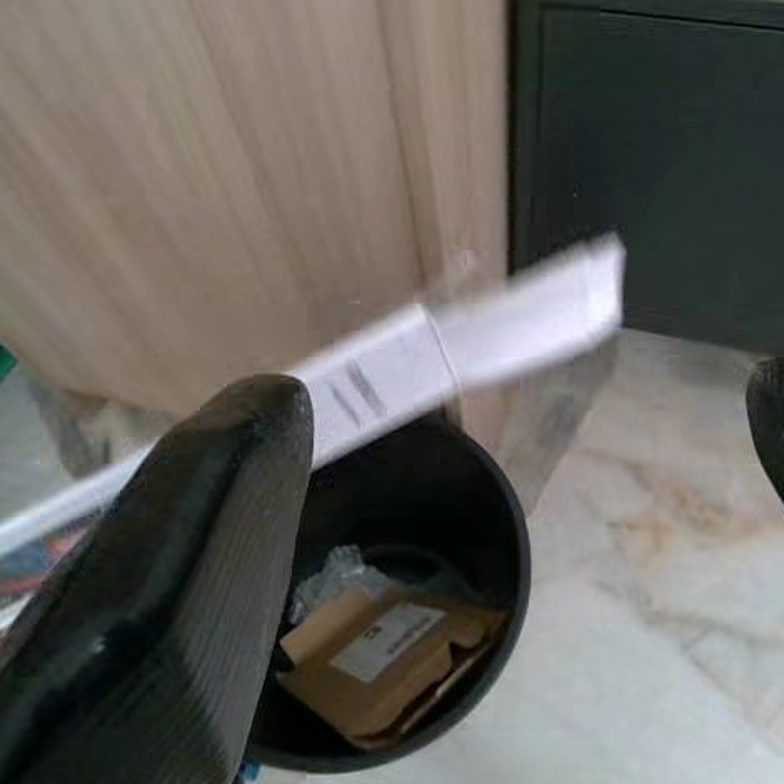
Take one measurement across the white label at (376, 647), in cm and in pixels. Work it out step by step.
Actual size ≈ 8.9 cm
Opposite edges: (347, 673), (422, 607)
Size in the image = √((422 − 347)² + (673 − 607)²) = 100 px
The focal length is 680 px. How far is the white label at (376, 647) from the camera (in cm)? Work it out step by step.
Distance from the camera = focal length × actual size / size in the image = 680 × 8.9 / 100 = 60.5 cm
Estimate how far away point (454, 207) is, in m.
0.452
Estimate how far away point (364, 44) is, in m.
0.329
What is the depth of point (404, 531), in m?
0.749
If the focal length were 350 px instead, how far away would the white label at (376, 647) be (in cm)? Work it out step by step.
Distance from the camera = focal length × actual size / size in the image = 350 × 8.9 / 100 = 31.1 cm
